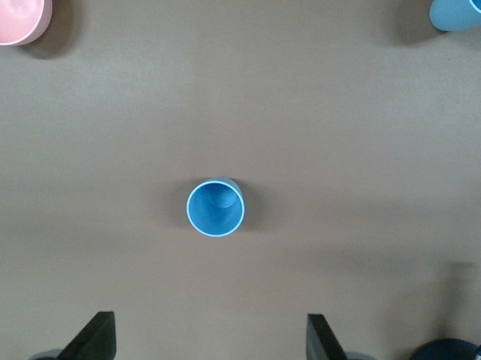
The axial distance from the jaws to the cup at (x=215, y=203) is 38 cm.
